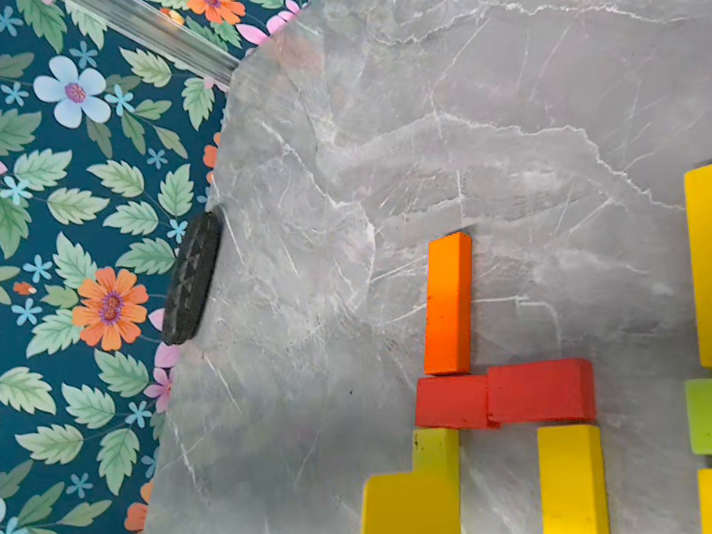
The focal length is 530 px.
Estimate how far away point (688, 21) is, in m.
0.29
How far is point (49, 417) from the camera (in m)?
0.67
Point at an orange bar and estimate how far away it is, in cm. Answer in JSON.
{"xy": [449, 305], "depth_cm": 35.2}
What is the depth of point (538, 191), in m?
0.34
